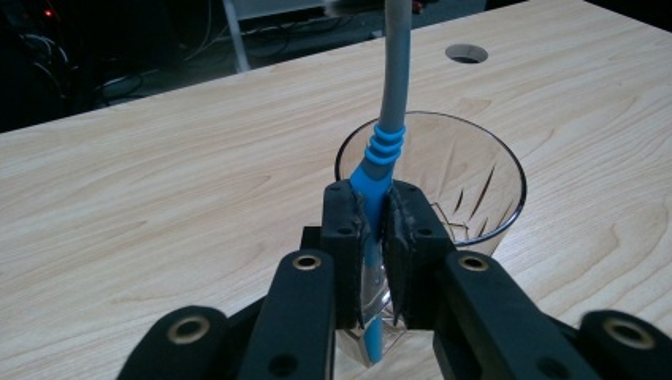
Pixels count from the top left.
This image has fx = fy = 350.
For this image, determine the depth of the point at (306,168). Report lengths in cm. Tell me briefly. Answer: The camera is separated from the point at (306,168) by 28.8 cm.
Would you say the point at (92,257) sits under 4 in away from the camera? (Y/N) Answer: N
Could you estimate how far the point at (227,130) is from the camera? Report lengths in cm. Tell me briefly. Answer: The distance from the camera to the point at (227,130) is 32.4 cm.
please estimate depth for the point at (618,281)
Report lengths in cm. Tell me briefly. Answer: From where the picture was taken, the point at (618,281) is about 21.3 cm away.
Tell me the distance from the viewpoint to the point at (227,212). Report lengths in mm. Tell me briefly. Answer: The point at (227,212) appears at a camera distance of 259 mm.
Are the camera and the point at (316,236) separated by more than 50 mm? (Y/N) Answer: Y
